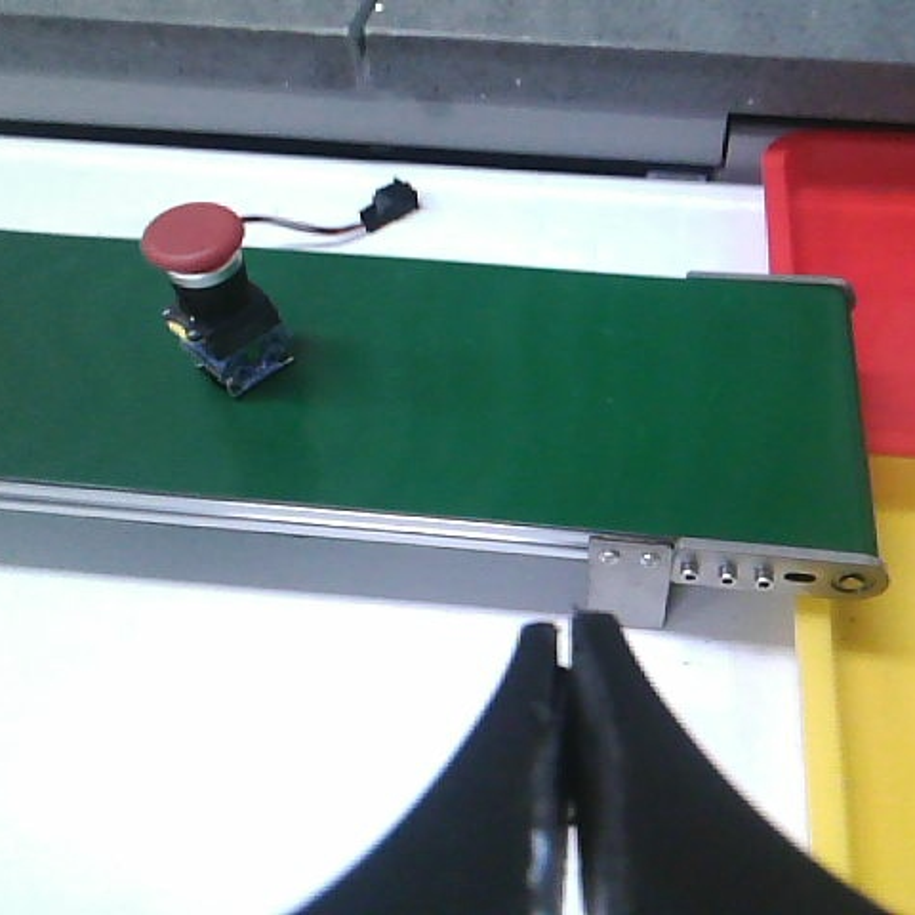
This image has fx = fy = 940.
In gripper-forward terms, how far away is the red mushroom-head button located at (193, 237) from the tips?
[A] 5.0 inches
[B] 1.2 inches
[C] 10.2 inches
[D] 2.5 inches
C
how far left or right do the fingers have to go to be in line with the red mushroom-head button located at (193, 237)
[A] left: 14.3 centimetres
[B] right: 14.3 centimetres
A
